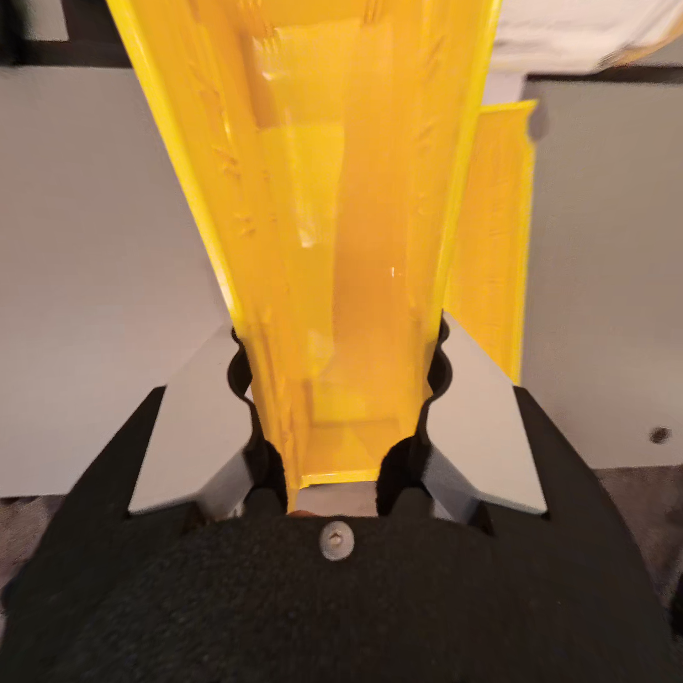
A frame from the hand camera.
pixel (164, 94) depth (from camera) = 82mm
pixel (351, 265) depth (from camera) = 205mm
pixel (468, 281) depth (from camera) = 346mm
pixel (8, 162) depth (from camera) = 349mm
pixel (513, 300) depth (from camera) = 276mm
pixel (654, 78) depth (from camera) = 367mm
